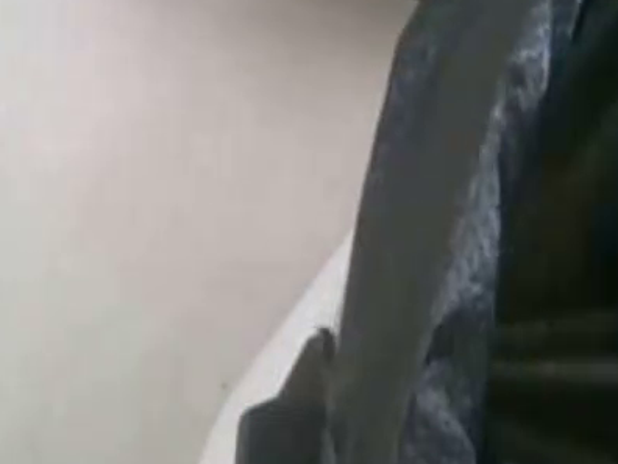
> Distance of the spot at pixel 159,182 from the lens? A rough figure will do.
Looks like 0.44 m.
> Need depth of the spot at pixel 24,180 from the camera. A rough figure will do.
I'd say 0.42 m.
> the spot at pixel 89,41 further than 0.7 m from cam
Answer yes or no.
no
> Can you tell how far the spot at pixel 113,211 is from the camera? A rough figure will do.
Close to 0.44 m.
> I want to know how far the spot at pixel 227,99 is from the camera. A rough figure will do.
0.42 m.
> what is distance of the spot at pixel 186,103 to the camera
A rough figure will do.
0.42 m, roughly.
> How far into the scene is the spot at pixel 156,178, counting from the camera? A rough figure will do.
0.44 m.
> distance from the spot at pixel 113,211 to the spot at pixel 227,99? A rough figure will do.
Roughly 0.08 m.
